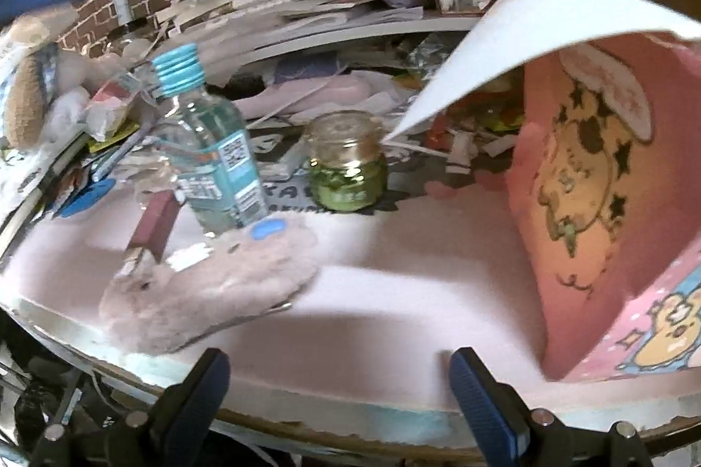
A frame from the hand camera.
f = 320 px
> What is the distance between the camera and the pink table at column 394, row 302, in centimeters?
14.7 centimeters
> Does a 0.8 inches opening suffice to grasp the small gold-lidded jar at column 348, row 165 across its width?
no
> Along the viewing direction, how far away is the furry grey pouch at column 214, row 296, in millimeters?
125 millimeters
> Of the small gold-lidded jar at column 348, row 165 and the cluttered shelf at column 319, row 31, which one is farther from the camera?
the cluttered shelf
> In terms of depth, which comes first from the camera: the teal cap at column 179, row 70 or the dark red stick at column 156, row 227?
the teal cap
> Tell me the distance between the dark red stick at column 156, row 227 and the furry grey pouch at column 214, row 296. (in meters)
0.093 meters
